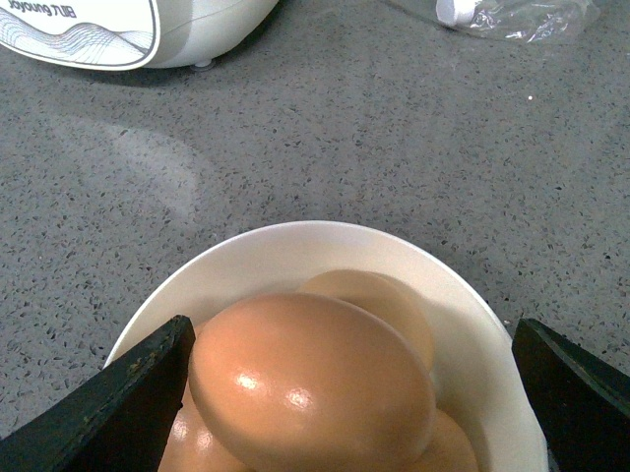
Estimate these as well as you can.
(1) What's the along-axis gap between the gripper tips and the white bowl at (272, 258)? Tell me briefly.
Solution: 40 mm along the approach axis.
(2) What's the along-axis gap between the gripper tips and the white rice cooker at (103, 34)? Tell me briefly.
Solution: 178 mm along the approach axis.
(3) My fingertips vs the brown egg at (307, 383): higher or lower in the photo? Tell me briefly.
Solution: In the photo, the fingertips appear higher than the brown egg at (307, 383).
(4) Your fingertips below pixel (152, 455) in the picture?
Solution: No.
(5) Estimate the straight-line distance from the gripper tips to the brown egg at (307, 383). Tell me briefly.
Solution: About 24 mm from the brown egg at (307, 383).
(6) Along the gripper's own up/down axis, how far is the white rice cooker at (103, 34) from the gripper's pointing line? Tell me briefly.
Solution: The white rice cooker at (103, 34) is 61 mm up.
